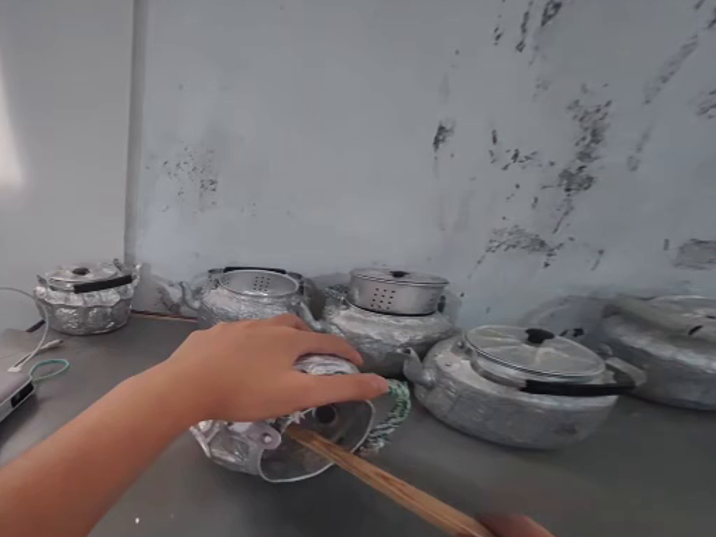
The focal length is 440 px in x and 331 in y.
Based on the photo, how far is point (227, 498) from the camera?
0.30m

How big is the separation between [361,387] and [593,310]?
0.53 m

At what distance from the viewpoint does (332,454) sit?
0.31 metres

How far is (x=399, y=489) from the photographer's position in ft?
0.94

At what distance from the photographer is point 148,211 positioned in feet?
2.00

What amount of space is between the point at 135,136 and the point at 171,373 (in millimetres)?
485

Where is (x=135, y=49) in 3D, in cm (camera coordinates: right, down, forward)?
(-24.9, -34.1, 51.0)

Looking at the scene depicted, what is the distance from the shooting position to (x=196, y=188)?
602 millimetres

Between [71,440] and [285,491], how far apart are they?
215 mm

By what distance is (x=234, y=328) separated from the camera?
290 mm

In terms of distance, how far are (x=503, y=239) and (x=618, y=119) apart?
0.17 meters

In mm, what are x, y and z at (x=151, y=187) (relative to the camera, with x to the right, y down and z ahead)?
(-276, -159, 594)

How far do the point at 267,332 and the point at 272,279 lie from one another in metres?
0.36

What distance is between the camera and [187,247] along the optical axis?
0.64 m

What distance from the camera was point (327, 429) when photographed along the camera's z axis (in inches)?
15.32

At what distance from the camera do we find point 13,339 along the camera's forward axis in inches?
18.11

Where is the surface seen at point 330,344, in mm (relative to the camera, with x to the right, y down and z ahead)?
(-17, 71, 328)

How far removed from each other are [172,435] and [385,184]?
0.50 metres
